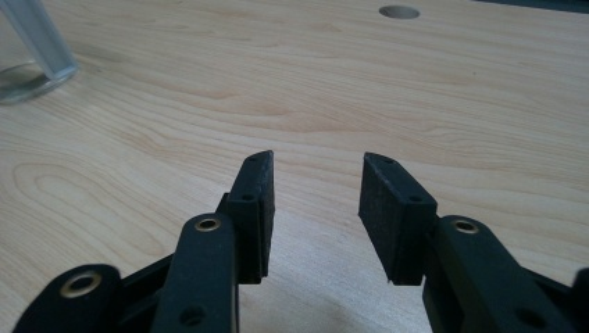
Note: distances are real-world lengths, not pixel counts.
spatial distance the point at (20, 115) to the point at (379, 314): 292 millimeters
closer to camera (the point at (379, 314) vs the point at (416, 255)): The point at (416, 255)
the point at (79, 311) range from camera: 51 millimeters
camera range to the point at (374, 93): 252 millimeters
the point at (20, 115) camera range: 235 millimeters
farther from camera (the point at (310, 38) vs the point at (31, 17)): The point at (310, 38)
